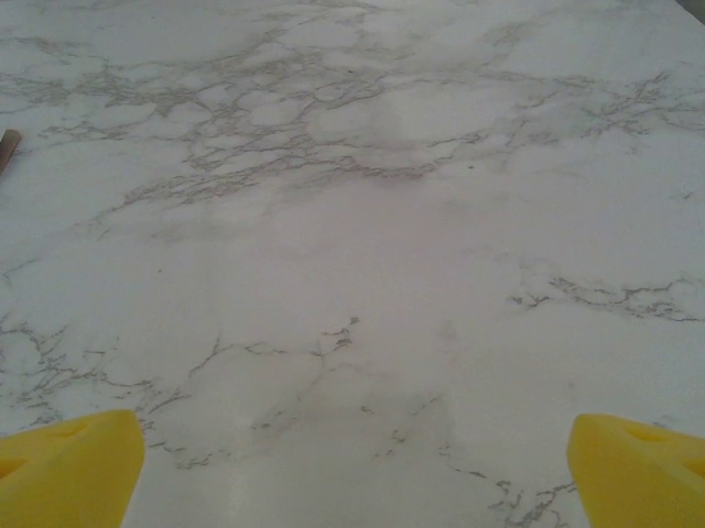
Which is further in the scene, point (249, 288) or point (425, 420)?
point (249, 288)

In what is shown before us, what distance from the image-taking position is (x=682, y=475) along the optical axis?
2.55 inches

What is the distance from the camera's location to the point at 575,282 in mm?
179

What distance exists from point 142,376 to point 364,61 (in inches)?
9.34

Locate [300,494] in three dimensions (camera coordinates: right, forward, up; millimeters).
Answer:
(-16, 135, -71)

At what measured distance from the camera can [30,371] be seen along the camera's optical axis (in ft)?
0.53

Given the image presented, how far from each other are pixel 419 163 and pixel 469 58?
0.11 metres

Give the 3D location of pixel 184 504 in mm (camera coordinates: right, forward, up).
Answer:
(-52, 134, -74)

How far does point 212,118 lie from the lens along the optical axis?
256 mm

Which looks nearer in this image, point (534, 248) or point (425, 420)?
point (425, 420)

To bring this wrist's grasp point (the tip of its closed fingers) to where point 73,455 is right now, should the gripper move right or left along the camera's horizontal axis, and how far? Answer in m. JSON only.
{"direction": "left", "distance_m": 0.048}

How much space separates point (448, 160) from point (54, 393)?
0.20 m

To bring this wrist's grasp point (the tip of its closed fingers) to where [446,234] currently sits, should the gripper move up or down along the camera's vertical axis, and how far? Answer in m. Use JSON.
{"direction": "up", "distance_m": 0.051}

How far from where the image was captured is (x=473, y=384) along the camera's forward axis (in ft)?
0.51

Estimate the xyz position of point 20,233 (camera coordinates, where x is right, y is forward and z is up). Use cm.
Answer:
(-15.8, 20.5, 1.6)

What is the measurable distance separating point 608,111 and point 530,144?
0.196 feet

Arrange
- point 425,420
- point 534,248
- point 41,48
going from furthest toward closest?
point 41,48, point 534,248, point 425,420

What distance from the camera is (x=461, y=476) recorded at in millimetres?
136

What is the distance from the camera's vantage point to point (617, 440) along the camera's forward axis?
77 millimetres

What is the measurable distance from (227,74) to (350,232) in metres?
0.16

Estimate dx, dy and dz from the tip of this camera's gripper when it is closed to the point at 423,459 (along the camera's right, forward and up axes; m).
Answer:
(0.023, 0.047, -0.026)

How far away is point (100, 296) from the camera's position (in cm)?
18.2

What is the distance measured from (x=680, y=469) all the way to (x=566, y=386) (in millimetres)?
91

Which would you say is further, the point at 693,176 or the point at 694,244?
the point at 693,176

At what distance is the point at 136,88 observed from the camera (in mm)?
279

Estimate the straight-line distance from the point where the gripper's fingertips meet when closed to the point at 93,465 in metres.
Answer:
0.05

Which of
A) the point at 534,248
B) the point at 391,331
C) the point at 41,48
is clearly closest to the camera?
the point at 391,331
